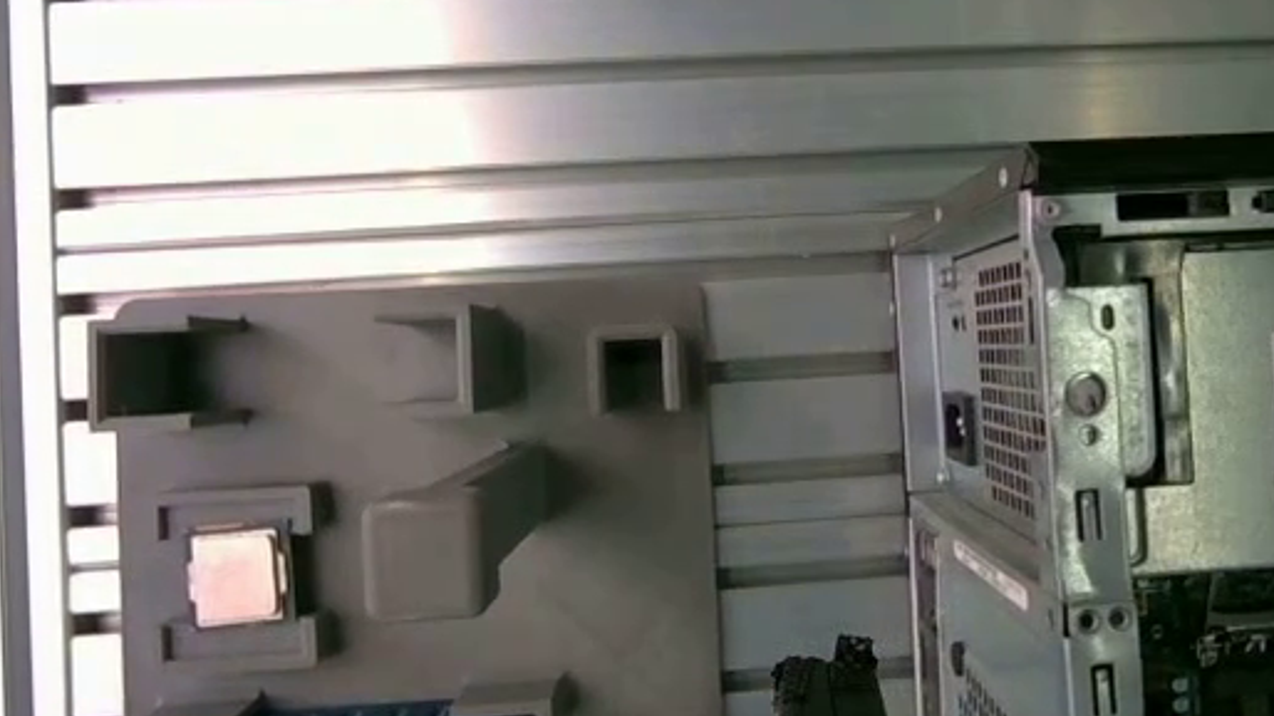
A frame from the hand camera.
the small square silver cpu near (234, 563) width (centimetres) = 3.4
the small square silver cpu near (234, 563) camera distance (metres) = 0.350
